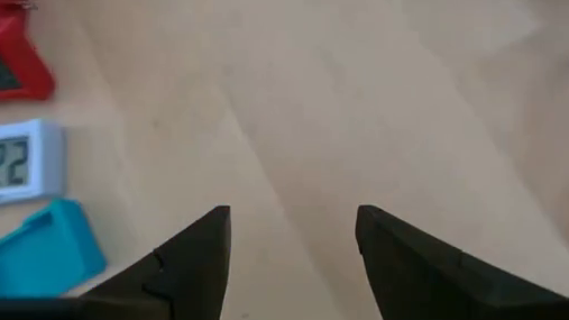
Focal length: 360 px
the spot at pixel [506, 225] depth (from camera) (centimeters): 15.3
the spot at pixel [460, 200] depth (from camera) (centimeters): 15.6
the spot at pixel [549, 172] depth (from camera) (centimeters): 15.6
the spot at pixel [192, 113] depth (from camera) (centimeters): 16.6
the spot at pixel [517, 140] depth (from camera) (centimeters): 15.9
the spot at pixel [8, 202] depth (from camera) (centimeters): 16.3
